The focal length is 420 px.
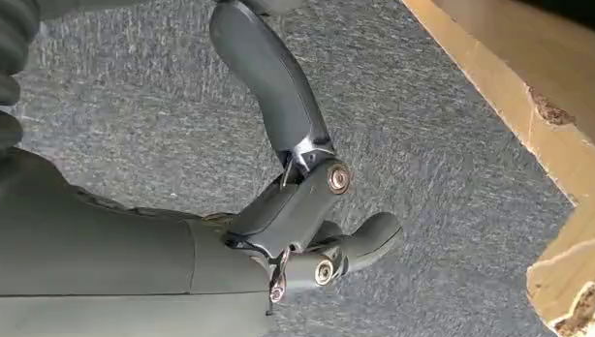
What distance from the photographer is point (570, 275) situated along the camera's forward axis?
67 mm

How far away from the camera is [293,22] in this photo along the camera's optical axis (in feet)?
2.441

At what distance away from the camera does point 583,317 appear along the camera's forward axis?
0.208 feet

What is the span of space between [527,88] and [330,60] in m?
0.659

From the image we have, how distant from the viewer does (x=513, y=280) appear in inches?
41.82

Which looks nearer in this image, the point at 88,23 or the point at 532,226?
the point at 88,23

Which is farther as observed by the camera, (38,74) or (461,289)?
(461,289)

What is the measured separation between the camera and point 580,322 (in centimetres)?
6.4

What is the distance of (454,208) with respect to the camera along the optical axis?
3.117ft

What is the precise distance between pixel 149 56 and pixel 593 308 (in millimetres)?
830

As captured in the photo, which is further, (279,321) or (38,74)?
(279,321)

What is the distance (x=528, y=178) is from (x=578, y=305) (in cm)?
95.4

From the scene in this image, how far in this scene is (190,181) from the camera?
0.942 metres

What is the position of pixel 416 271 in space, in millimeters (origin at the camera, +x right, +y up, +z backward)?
(305, -264, -1059)

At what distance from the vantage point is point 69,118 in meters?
0.864

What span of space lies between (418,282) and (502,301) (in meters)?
0.252

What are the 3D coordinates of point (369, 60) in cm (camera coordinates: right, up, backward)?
(13.5, 20.1, -77.4)

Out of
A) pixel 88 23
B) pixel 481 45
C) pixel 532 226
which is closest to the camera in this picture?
pixel 481 45

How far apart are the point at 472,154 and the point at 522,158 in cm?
11.1

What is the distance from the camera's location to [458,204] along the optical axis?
0.943 m

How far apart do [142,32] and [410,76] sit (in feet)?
1.639

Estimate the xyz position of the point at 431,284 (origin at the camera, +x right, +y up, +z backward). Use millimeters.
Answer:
(353, -304, -1083)

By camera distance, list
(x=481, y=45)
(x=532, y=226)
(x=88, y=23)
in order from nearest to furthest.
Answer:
(x=481, y=45) → (x=88, y=23) → (x=532, y=226)
